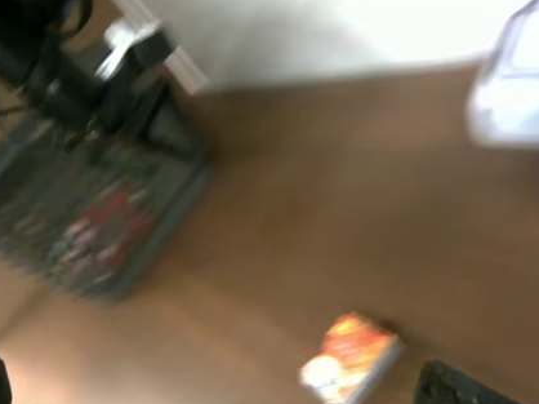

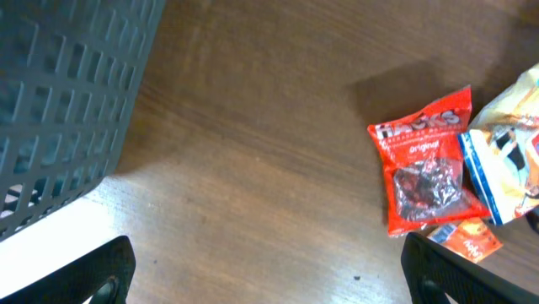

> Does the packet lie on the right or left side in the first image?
right
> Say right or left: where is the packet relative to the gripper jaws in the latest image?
right
